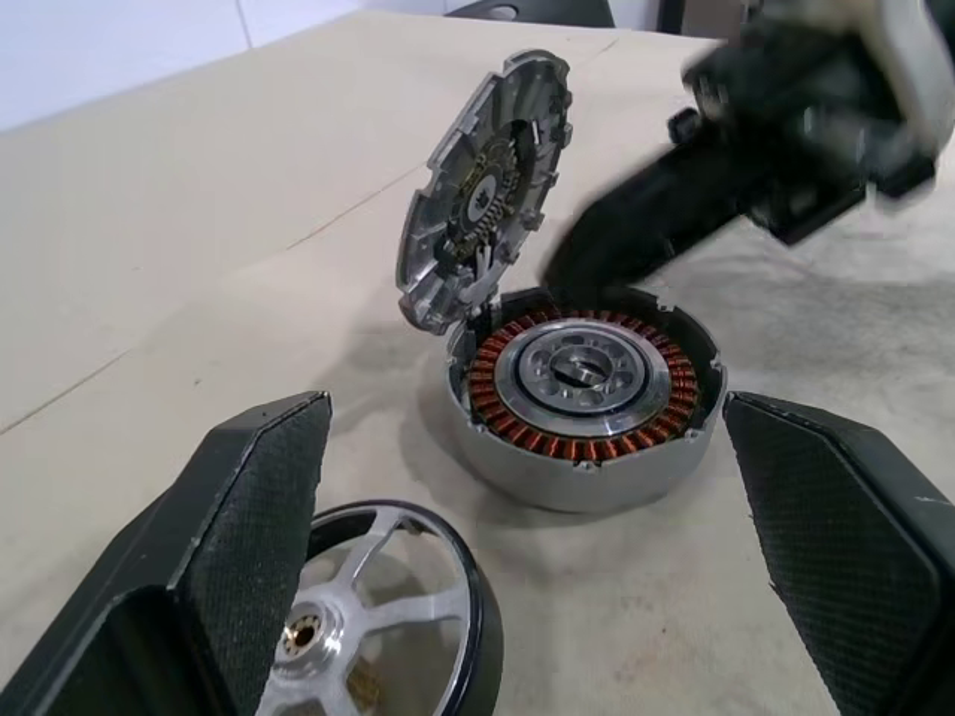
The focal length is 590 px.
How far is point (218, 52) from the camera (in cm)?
62.6
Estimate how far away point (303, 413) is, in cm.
9.0
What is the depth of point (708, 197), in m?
0.169
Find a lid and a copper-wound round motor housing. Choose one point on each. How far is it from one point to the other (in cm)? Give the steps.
Lid: at (469, 223), depth ≈ 17.7 cm
Copper-wound round motor housing: at (615, 458), depth ≈ 16.1 cm
Offset across the image ≈ 7.9 cm
Depth offset = 17.7 - 16.1 = 1.6 cm
Total distance = √(offset across the image² + depth offset²) = √(7.9² + 1.6²) = 8.1 cm
